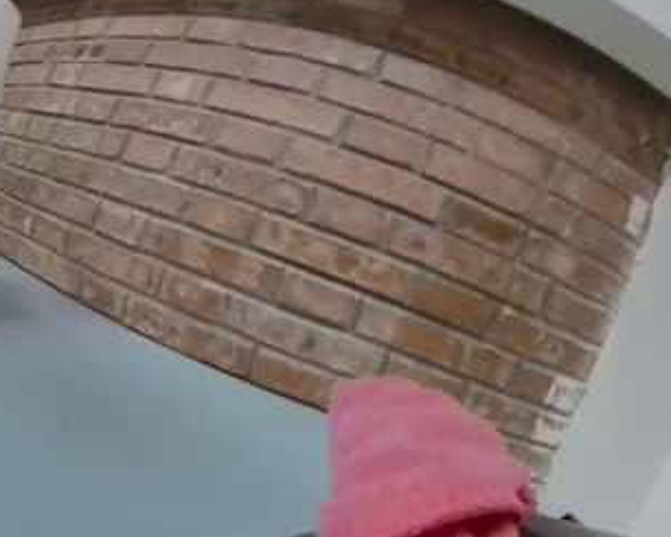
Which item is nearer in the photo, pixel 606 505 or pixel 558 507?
pixel 606 505

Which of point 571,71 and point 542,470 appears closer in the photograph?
point 542,470

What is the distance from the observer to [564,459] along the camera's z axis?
1.139ft

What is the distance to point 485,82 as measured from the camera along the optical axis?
0.453m

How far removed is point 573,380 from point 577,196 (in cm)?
28.0

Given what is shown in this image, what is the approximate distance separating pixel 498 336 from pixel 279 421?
316 millimetres

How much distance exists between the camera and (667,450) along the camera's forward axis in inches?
7.54

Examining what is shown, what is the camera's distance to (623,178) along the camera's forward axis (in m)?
0.398

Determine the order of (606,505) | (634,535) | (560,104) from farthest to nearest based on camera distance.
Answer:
1. (560,104)
2. (606,505)
3. (634,535)

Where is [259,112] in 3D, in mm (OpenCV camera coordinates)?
(-118, -235, 510)

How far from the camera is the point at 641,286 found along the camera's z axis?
351 millimetres

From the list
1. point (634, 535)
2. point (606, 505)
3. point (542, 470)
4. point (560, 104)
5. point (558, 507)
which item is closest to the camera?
point (634, 535)

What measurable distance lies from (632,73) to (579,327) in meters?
0.465

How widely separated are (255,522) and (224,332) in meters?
0.305

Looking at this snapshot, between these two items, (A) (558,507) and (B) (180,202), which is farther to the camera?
(B) (180,202)

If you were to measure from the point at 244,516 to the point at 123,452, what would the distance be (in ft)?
0.387

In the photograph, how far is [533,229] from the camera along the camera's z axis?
1.371 feet

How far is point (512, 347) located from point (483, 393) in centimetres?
7.8

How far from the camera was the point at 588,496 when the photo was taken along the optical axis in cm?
26.8

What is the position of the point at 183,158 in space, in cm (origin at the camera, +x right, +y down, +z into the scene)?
(-23.8, -17.4, 52.5)

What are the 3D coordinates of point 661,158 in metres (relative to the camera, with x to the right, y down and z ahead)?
(0.511, -0.223, 0.387)

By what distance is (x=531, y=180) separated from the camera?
42.6 centimetres

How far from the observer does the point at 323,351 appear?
17.80 inches
